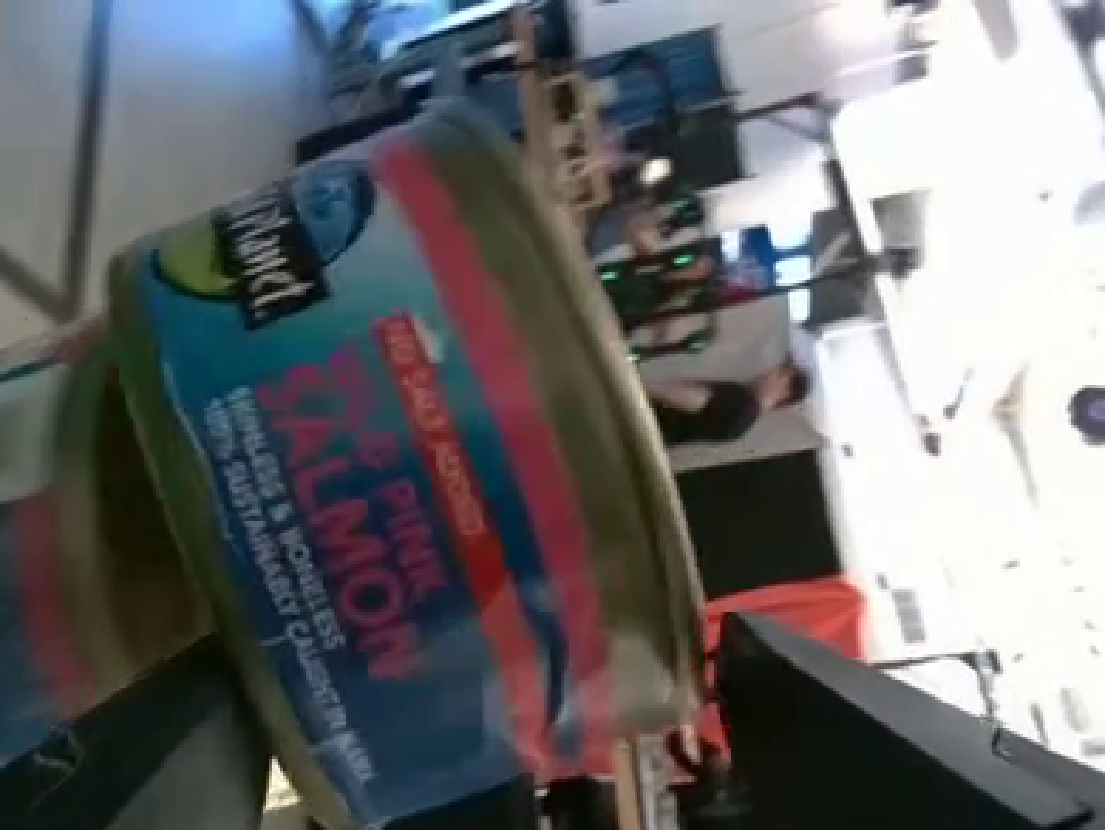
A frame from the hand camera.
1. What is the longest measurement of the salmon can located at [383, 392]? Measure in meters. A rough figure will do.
0.08 m.
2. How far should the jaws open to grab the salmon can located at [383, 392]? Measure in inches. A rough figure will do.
2 in.
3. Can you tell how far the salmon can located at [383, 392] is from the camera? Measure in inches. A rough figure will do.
4 in.
